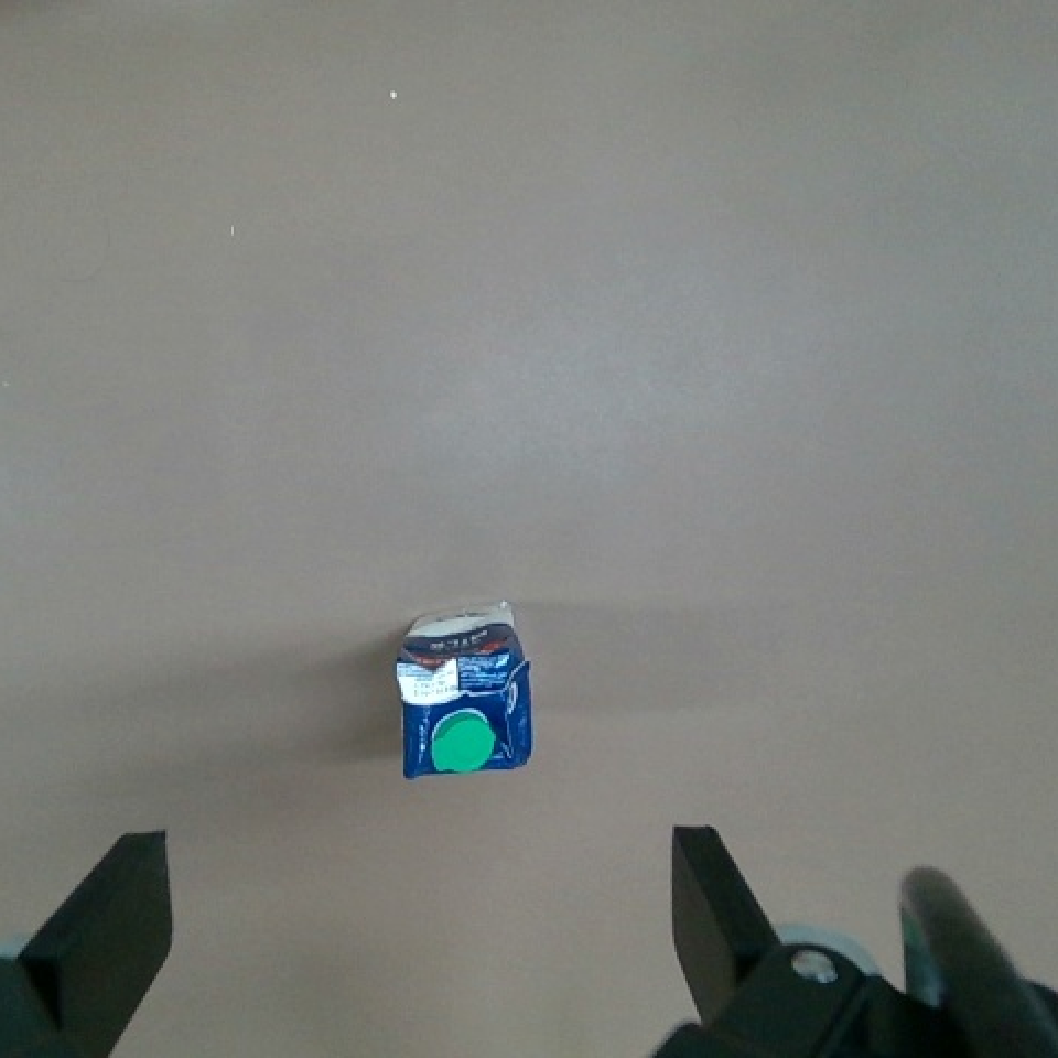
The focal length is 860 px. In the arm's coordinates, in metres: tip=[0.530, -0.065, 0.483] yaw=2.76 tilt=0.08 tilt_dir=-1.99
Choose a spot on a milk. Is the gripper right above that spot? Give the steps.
Milk: at (468, 719)
Where the gripper would land: (455, 590)
Gap right in the picture: about 0.009 m
Gap up in the picture: about -0.048 m
Picture right, in the arm's axes = (cos(yaw), sin(yaw)) = (cos(2.76), sin(2.76)) = (-0.928, 0.372)
Picture up, in the arm's axes = (-sin(yaw), cos(yaw)) = (-0.372, -0.928)
Move = gap right * picture right + gap up * picture up = 0.009 * (-0.928, 0.372) + (-0.048) * (-0.372, -0.928) = (0.010, 0.048) m
Goal = tip + move = (0.530, -0.065) + (0.010, 0.048) = (0.540, -0.017) m
Length of the move = sqrt(0.010^2 + 0.048^2) = 0.049 m
Lined up (within 0.02 m)? 0.049 >= 0.02, so no
